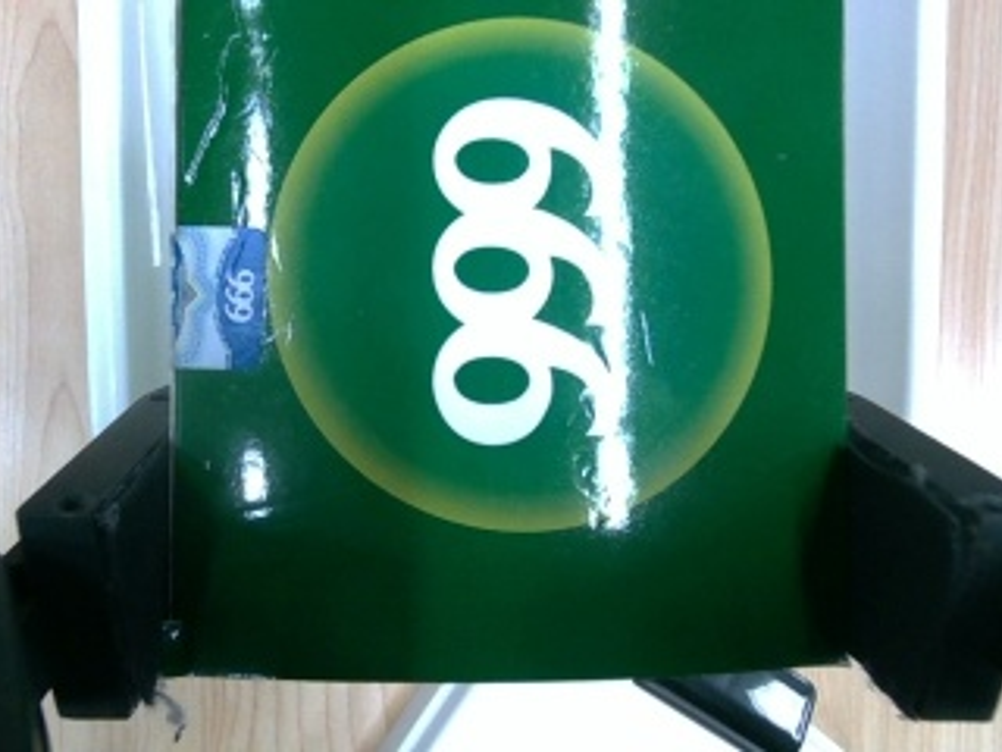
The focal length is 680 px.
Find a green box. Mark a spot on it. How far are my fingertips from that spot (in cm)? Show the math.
Where the fingertips would meet: at (490, 415), depth ~ 11.2 cm
Green box: at (508, 239), depth ~ 7.7 cm
Forward = object depth - fingertip depth = 7.7 - 11.2 = -3.5 cm
Right of the fingertips ~ -0.1 cm
Down from the fingertips ~ -2.2 cm
Straight-line distance = sqrt(forward**2 + right**2 + down**2) = sqrt((-3.5)**2 + (-0.1)**2 + (-2.2)**2) = 4.1 cm
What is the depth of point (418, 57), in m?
0.075
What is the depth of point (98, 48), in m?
0.241
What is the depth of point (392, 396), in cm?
7.7
